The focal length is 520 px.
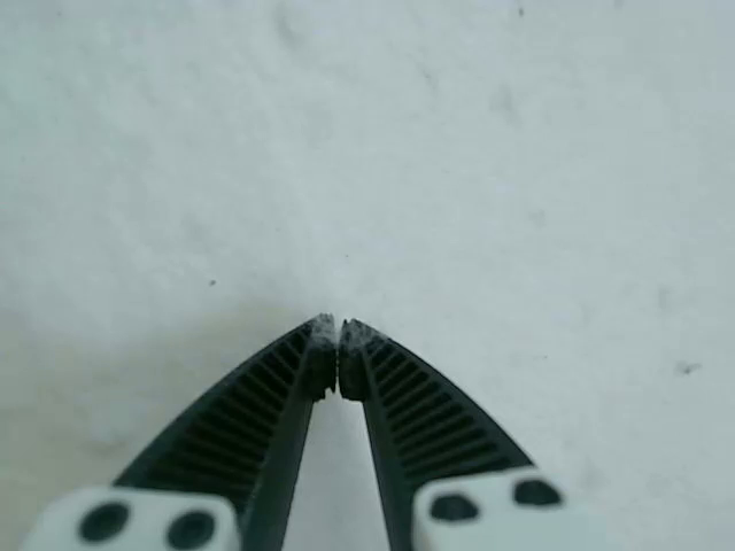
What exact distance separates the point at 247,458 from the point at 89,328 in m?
0.087

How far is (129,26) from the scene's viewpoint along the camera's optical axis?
15.8 centimetres

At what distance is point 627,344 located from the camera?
0.174 metres

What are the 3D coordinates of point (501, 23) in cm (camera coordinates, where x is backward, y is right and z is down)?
(-17.4, 4.6, -8.1)

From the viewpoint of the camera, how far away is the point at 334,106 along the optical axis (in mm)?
165

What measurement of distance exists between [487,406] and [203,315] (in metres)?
0.093

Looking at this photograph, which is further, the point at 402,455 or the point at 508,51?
the point at 508,51

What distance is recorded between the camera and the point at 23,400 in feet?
0.491

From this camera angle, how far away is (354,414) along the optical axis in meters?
0.159

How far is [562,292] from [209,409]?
0.395ft

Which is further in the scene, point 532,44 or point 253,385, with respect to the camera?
point 532,44

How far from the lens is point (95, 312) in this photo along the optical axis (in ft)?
0.502

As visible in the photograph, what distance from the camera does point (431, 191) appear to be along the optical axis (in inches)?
6.59

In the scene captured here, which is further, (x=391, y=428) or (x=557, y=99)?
(x=557, y=99)

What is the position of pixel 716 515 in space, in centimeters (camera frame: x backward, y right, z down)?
(-17.5, 12.0, 8.4)

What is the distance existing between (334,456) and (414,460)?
0.076m

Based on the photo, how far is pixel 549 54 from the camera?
17.6 cm

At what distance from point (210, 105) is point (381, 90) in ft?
0.176

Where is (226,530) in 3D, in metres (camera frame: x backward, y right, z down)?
(-0.072, -0.019, 0.036)

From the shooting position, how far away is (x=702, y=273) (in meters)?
0.179

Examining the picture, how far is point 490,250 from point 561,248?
0.024m
